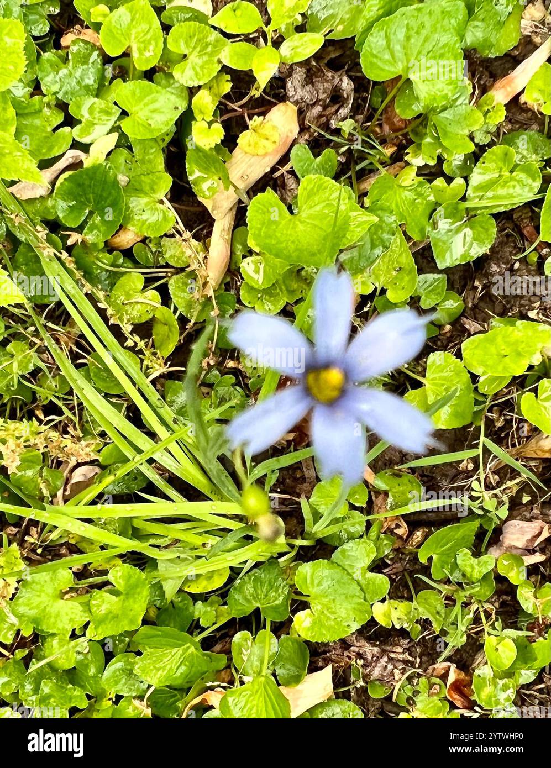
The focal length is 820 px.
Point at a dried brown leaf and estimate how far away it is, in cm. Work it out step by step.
Pixel: (310, 691)
Opposite edges: (290, 705), (332, 674)
Span in the image = √((332 - 290)² + (705 - 674)²) = 52 px
Physical span ≈ 1.4 cm
Distance = focal length × physical span / span in the image = 820 × 1.4 / 52 = 22.1 cm
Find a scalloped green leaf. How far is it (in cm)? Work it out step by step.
Pixel: (196, 51)
Opposite edges: (191, 21), (200, 84)
Span in the image = √((200 - 191)² + (84 - 21)²) = 64 px
Physical span ≈ 1.6 cm
Distance = focal length × physical span / span in the image = 820 × 1.6 / 64 = 20.5 cm
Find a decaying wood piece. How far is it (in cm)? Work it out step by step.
Pixel: (243, 181)
Opposite edges: (208, 278), (288, 103)
Span in the image = √((288 - 208)² + (278 - 103)²) = 192 px
Physical span ≈ 5.1 cm
Distance = focal length × physical span / span in the image = 820 × 5.1 / 192 = 21.8 cm
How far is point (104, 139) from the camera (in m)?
0.208
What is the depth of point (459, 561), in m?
0.218
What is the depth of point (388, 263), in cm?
21.0
